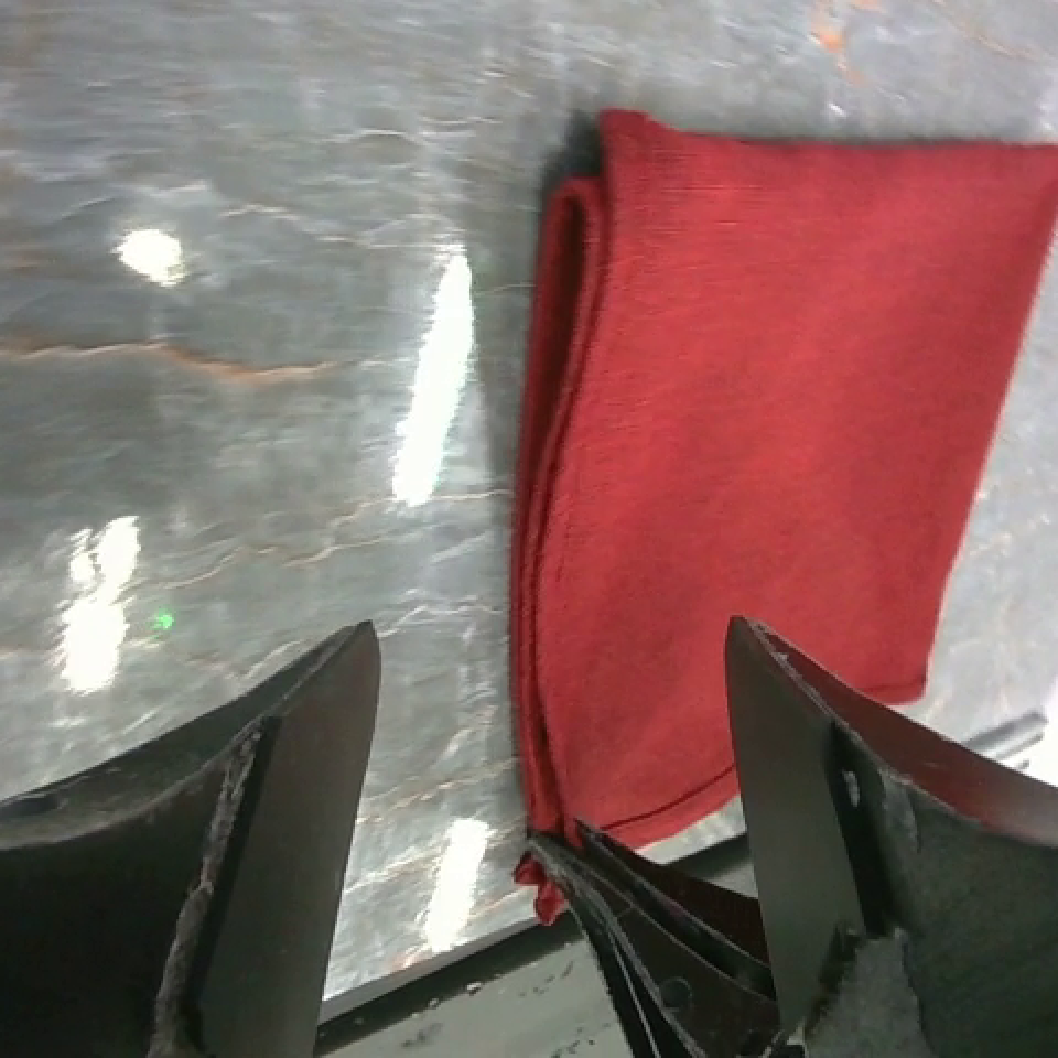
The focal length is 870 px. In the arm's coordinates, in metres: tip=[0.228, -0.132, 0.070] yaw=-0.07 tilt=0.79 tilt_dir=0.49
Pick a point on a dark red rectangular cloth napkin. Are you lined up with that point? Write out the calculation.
Dark red rectangular cloth napkin: pixel (779, 325)
Where the gripper would land if it went straight down: (363, 513)
Error right in the image ~ 0.129 m
Error up in the image ~ 0.023 m
Image right, in the arm's axes = (cos(yaw), sin(yaw)) = (cos(-0.07), sin(-0.07)) = (0.998, -0.070)
Image up, in the arm's axes = (-sin(yaw), cos(yaw)) = (0.070, 0.998)
Move = error right * image right + error up * image up = 0.129 * (0.998, -0.070) + 0.023 * (0.070, 0.998) = (0.130, 0.014) m
Goal = tip + move = (0.228, -0.132) + (0.130, 0.014) = (0.358, -0.118) m
Length of the move = sqrt(0.130**2 + 0.014**2) = 0.131 m
Lined up (within 0.02 m)? 0.131 >= 0.02, so no
